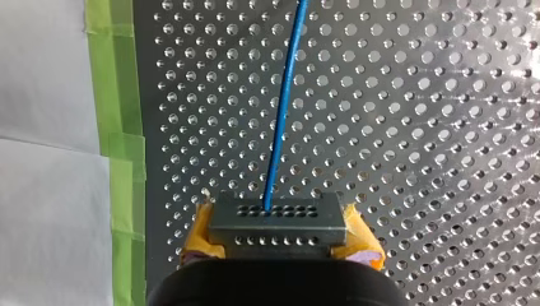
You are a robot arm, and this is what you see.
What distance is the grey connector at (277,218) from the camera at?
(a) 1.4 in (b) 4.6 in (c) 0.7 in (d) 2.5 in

(b)

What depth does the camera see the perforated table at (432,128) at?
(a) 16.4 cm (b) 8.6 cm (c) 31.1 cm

(c)

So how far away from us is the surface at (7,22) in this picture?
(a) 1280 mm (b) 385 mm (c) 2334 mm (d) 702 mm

(b)

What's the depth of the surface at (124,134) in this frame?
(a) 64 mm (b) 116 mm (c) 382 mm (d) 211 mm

(c)

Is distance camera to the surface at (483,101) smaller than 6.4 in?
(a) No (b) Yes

(a)

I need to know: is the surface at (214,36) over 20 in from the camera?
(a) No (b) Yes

(a)

